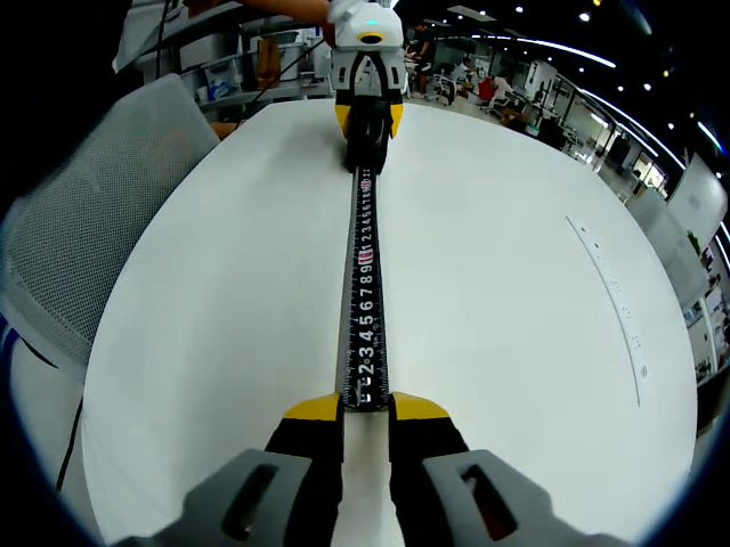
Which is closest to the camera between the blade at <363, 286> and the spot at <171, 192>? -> the blade at <363, 286>
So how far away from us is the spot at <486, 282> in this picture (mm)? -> 181 mm
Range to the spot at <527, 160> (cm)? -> 38 cm
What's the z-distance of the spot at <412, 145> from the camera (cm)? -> 32 cm
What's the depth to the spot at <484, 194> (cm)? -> 26 cm
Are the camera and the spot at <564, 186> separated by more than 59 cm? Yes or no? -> no
